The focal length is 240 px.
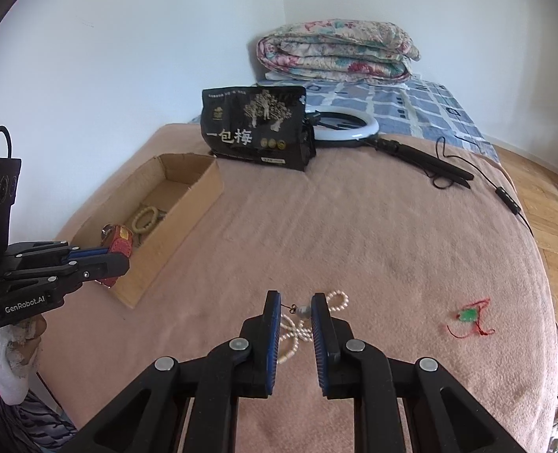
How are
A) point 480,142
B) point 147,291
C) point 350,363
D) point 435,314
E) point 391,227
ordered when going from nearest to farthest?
point 350,363 → point 435,314 → point 147,291 → point 391,227 → point 480,142

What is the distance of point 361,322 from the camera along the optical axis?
22.7cm

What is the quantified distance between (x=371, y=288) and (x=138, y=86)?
775mm

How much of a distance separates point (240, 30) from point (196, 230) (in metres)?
1.06

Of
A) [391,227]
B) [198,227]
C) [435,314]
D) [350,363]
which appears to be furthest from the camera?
[198,227]

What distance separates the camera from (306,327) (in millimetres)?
233

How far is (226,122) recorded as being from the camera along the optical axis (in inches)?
17.53

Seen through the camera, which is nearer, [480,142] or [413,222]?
[413,222]

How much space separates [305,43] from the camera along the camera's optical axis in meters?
0.88

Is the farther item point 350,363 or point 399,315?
point 399,315

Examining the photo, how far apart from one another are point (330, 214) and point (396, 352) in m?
0.21

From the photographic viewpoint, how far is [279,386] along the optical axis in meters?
0.19

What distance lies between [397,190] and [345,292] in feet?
0.70

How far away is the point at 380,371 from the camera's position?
58 mm

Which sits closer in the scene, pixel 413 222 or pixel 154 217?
pixel 413 222

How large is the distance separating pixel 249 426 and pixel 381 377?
19.0 cm

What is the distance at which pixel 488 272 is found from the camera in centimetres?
23.3

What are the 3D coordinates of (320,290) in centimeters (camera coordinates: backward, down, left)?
(-26.2, 7.1, -4.6)

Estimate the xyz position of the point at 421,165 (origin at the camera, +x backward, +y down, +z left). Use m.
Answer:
(-0.400, -0.121, -0.273)

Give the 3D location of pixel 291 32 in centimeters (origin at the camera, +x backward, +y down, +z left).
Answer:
(-83.5, -87.4, -4.0)

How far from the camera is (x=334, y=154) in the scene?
0.46 m

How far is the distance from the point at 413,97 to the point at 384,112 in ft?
0.97

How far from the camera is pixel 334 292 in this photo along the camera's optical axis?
0.834 feet
